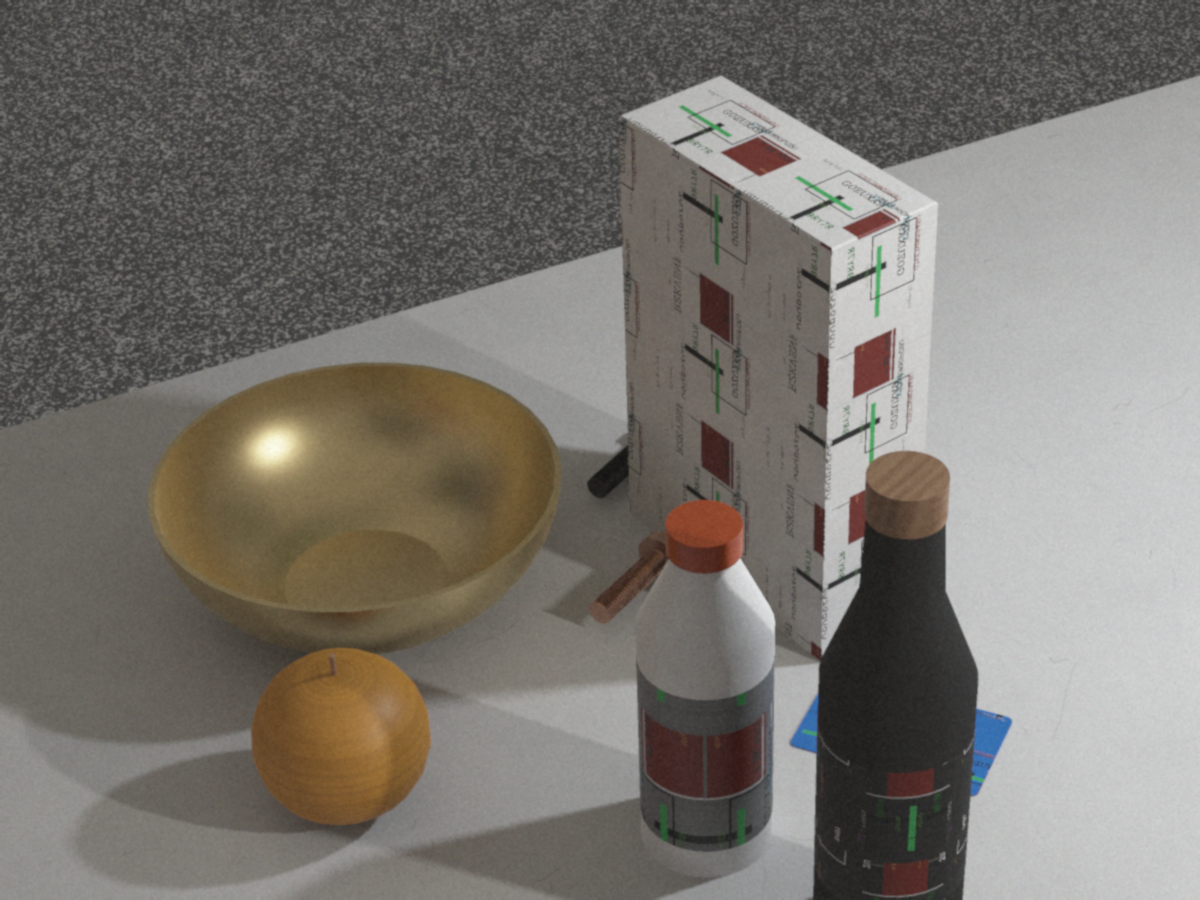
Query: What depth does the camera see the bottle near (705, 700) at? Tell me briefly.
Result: About 1060 mm.
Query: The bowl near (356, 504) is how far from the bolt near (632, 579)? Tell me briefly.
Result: 154 mm
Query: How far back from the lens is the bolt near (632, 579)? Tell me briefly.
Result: Estimated at 1252 mm.
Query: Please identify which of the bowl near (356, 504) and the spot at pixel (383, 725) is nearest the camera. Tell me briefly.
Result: the spot at pixel (383, 725)
